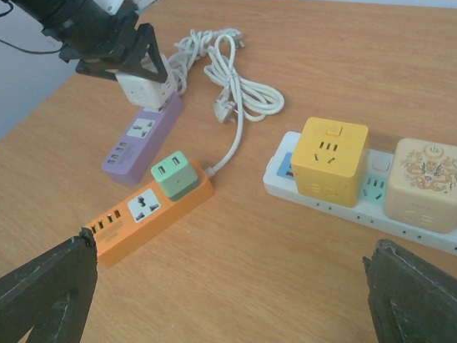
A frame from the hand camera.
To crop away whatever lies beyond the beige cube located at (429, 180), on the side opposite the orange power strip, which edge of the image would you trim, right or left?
right
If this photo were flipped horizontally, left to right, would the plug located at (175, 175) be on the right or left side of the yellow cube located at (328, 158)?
right
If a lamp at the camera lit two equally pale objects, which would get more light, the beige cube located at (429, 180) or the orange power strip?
the beige cube
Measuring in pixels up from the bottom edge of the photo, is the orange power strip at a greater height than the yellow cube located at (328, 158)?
no
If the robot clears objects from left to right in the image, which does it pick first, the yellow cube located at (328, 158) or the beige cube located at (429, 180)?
the yellow cube
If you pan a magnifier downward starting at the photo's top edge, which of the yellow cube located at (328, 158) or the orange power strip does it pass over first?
the yellow cube
